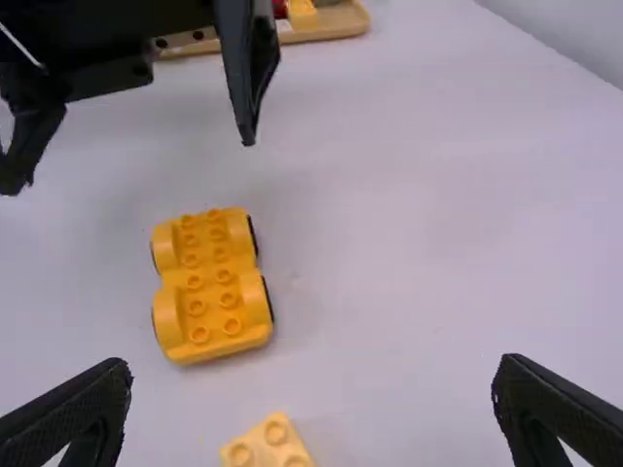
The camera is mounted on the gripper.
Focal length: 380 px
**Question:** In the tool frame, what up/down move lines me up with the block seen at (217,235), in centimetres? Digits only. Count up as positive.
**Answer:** -2.4

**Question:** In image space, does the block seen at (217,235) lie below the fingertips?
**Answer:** no

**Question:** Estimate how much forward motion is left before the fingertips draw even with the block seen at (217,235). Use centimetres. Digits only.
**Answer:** 13.2

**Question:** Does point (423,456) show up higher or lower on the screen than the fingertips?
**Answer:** lower

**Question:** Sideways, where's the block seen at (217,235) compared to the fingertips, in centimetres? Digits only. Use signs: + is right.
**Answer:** -5.7

